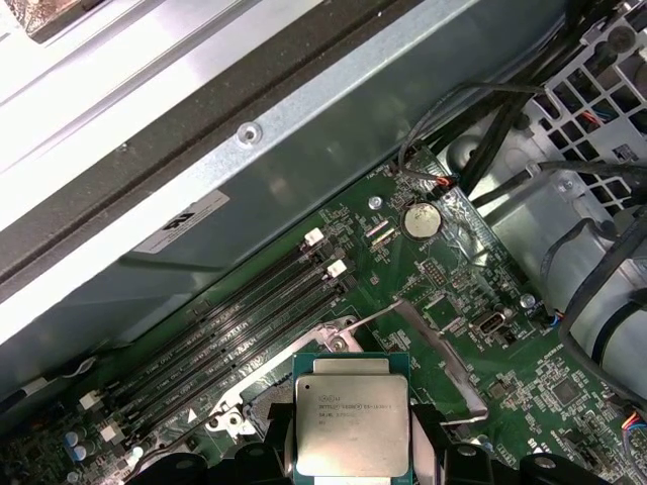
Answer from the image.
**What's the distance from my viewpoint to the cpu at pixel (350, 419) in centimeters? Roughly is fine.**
15

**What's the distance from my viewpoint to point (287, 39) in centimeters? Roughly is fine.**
8

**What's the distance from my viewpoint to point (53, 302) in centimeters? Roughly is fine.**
8

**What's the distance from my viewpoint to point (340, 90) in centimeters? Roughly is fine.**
8

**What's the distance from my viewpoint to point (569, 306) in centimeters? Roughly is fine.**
19

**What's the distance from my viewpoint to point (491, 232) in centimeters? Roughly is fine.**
22

